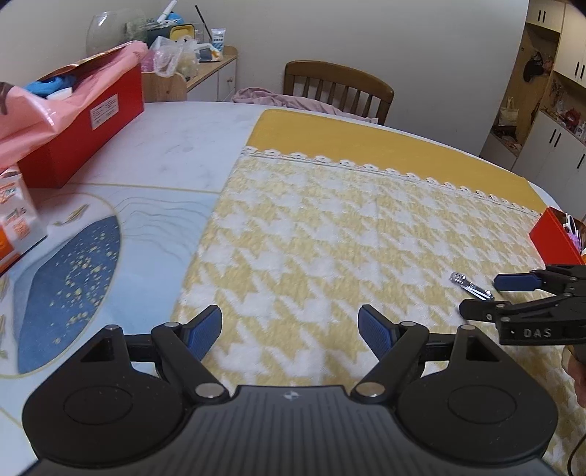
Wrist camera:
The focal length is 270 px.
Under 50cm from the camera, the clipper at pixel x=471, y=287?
yes
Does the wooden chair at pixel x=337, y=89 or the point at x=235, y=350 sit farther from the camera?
The farther one is the wooden chair at pixel x=337, y=89.
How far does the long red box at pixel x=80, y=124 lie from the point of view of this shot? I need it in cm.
I'd estimate 27.9cm.
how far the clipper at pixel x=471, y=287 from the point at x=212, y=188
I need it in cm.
Roughly 30.5cm in a straight line.
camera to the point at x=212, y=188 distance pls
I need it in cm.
I'd estimate 30.2cm.
